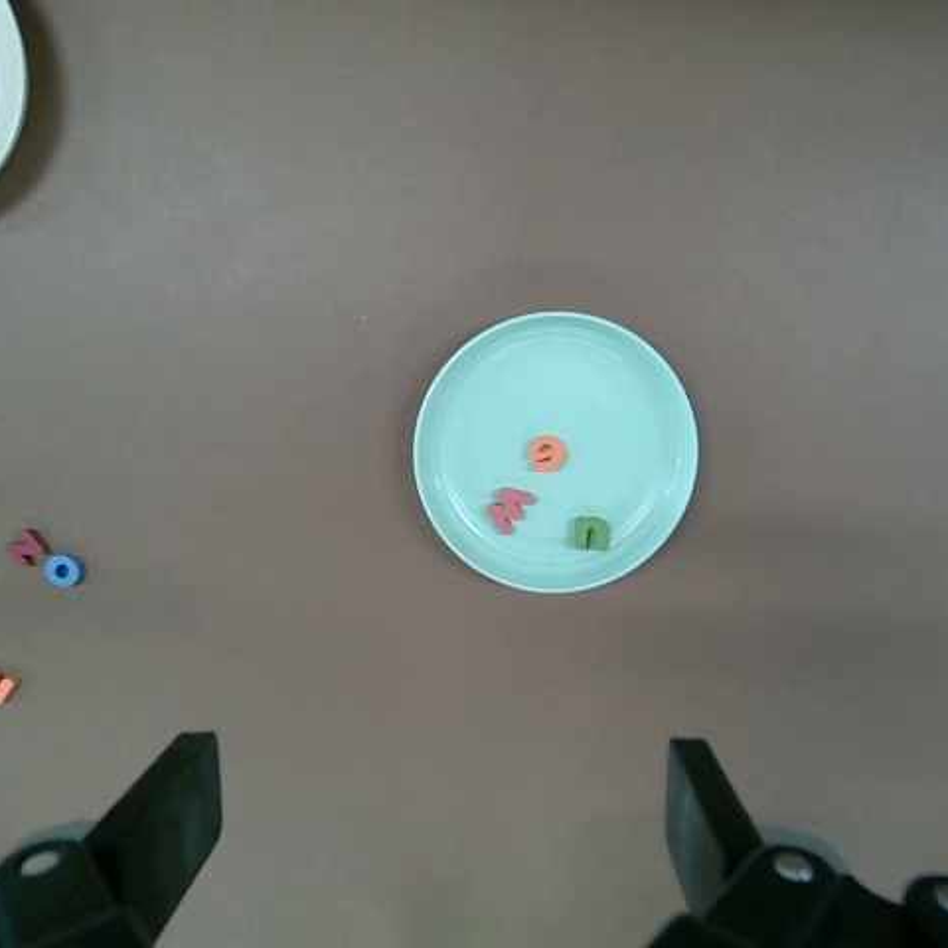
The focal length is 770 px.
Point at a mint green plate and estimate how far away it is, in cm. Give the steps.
Pixel: (571, 376)
Edges: (413, 452), (698, 452)
Apparent size = 698 - 413 = 285 px
Actual size ~ 19.9 cm
Depth = focal length * actual size / apparent size = 770 * 19.9 / 285 = 53.8 cm
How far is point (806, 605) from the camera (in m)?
0.578
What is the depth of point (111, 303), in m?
0.544
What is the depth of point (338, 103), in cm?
51.7
